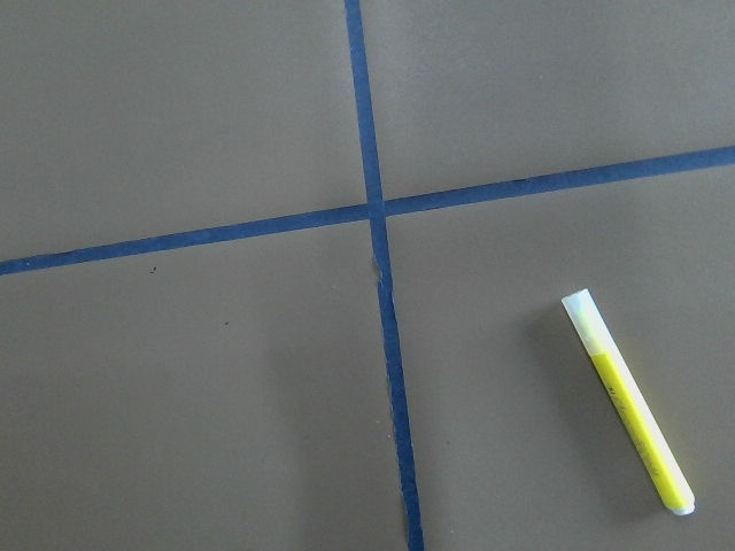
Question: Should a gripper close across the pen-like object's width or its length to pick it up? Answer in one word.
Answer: Width

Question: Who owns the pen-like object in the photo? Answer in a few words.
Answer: Can't tell from the photo.

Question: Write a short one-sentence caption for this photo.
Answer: A yellow stick with a whitish end lies on a grey surface marked with crossing blue lines.

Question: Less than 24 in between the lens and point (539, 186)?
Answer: yes

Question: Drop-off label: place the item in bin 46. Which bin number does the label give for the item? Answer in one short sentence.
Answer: The label says bin 46.

